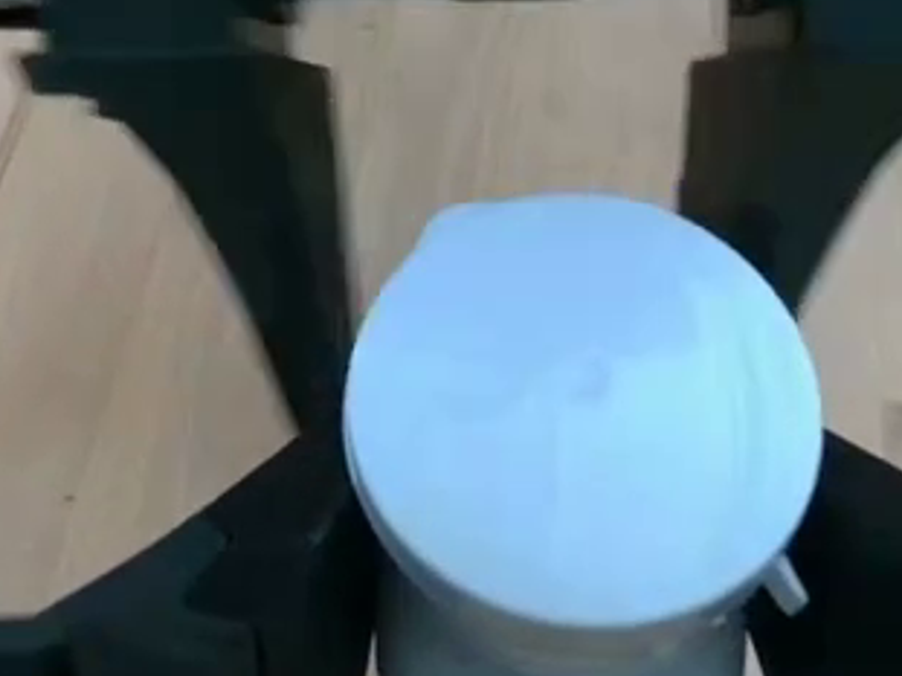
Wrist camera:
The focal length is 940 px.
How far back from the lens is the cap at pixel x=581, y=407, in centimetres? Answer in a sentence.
From where the picture was taken, the cap at pixel x=581, y=407 is about 7.6 centimetres away.
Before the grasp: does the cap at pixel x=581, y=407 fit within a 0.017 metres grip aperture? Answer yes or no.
no
